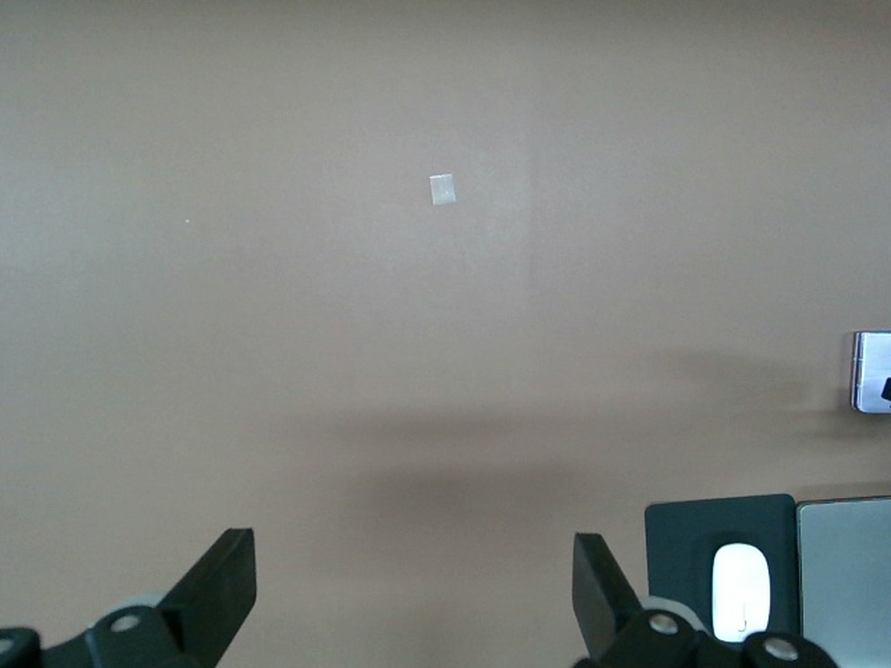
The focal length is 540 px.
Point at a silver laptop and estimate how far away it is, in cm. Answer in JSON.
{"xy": [847, 571], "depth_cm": 57.5}
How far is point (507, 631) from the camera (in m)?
0.61
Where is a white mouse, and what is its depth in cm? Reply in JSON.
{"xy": [741, 587], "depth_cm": 57.7}
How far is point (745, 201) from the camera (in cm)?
55.3
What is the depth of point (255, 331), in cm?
59.0
